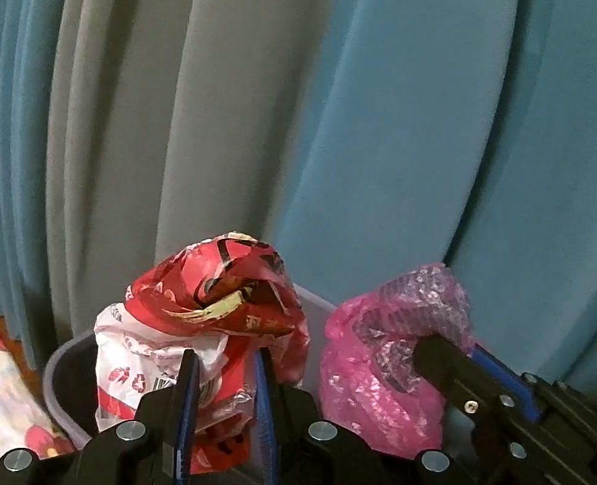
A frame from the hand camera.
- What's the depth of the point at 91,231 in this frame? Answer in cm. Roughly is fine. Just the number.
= 38
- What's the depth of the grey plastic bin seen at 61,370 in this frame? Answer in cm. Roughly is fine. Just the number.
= 18
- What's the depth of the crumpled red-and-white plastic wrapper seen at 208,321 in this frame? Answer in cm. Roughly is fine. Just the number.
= 11
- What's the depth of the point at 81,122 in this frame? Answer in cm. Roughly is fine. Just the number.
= 31
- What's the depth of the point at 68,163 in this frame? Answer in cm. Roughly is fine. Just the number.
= 33
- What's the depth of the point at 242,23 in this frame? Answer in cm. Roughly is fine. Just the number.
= 26
